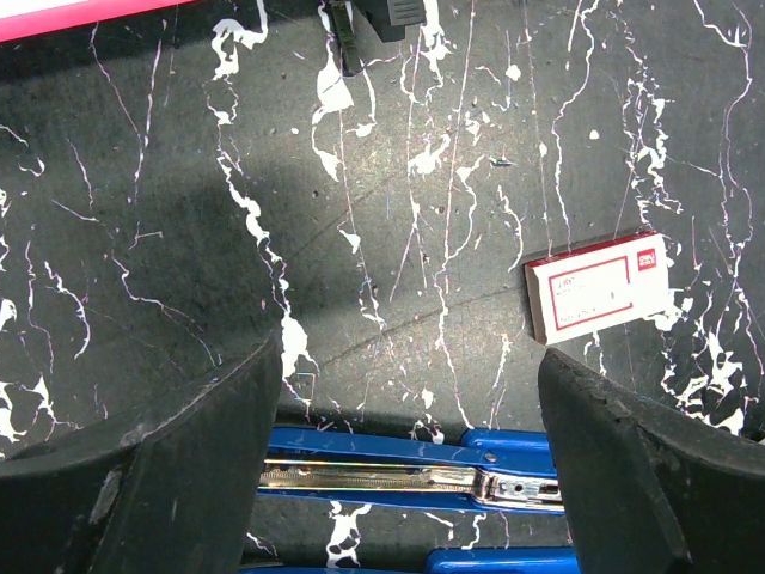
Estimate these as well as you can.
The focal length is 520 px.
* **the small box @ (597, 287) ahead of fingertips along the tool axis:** 8 centimetres.
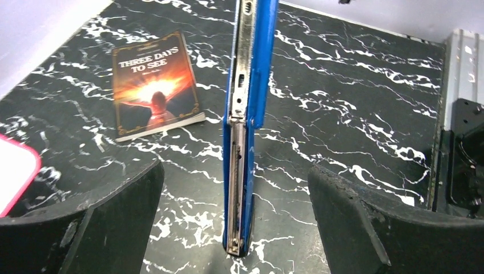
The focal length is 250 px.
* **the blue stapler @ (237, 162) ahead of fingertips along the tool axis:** 3 centimetres.
